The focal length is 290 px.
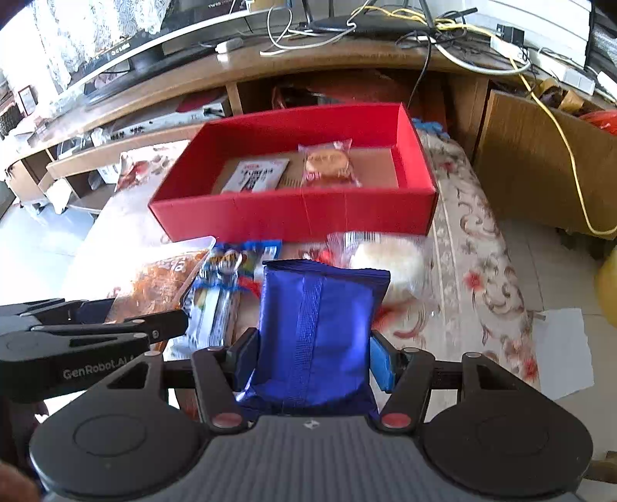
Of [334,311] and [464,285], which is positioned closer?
[334,311]

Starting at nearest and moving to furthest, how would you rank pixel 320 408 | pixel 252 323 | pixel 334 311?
pixel 320 408
pixel 334 311
pixel 252 323

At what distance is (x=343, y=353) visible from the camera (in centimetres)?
13.0

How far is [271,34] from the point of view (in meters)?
0.556

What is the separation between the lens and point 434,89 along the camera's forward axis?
1.585 feet

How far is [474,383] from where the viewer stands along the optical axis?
0.067 m

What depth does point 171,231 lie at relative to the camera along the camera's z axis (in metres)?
0.293

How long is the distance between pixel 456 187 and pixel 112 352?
36.7 centimetres

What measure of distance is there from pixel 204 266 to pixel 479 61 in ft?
1.565

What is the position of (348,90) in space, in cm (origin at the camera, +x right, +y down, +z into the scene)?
(6.4, -30.8, 42.7)

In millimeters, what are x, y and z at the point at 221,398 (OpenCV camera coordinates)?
(-23, 33, 65)

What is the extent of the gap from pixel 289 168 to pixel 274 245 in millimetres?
137

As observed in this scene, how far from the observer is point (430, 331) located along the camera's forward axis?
22.6 cm

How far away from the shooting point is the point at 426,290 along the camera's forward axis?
0.247m

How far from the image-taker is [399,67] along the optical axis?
336mm

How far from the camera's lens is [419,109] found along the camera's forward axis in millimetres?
482

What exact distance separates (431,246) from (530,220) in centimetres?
35.1

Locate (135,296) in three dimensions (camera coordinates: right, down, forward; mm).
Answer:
(-133, 21, 189)

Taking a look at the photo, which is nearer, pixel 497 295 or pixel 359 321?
pixel 359 321

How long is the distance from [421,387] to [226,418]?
51 mm

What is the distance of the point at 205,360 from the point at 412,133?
0.984ft

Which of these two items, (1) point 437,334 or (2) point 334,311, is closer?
(2) point 334,311

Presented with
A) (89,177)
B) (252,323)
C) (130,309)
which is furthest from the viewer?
(89,177)
